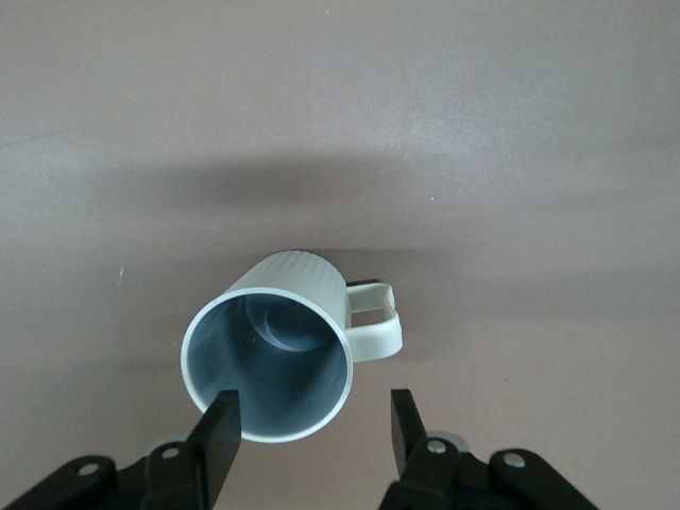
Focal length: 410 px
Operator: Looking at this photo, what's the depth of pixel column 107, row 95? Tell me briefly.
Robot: Measured from the camera, pixel column 107, row 95 is 0.268 metres away.
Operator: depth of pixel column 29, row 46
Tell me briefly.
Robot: The depth of pixel column 29, row 46 is 0.264 metres.
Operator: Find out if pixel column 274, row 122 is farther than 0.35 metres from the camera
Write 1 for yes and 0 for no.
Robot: 0
